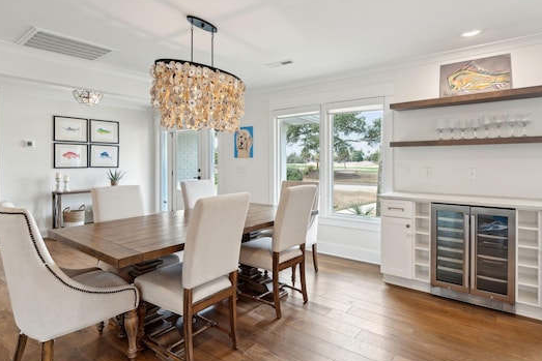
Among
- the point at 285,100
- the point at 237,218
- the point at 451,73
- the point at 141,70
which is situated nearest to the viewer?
the point at 237,218

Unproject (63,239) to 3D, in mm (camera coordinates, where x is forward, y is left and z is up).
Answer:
(2174, 1404, -396)

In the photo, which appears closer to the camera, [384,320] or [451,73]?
[384,320]

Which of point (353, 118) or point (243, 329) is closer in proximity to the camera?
point (243, 329)

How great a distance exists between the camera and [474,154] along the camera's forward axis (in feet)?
10.7

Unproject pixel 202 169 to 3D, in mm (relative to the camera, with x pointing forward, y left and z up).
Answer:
(5682, 1221, 212)

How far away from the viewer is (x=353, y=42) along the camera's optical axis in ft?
10.0

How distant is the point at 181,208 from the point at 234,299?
423 cm

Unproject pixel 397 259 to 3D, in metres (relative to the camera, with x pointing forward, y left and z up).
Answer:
(3.29, -1.28, -0.79)

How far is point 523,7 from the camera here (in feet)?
7.70

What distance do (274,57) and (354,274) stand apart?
8.50 ft

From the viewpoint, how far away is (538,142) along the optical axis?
280 cm

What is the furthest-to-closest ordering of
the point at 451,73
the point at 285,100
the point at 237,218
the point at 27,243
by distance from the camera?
1. the point at 285,100
2. the point at 451,73
3. the point at 237,218
4. the point at 27,243

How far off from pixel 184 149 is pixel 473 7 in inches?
194

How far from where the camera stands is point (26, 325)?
1734 millimetres

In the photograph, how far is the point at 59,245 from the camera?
16.0 ft

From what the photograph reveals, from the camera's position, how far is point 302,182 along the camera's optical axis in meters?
3.86

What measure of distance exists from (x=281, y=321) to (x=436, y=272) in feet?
5.19

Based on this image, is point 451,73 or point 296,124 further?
point 296,124

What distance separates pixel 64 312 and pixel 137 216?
137 centimetres

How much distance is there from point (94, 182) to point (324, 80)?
174 inches

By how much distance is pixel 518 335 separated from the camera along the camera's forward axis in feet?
7.94

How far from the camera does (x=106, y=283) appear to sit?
2.06 m
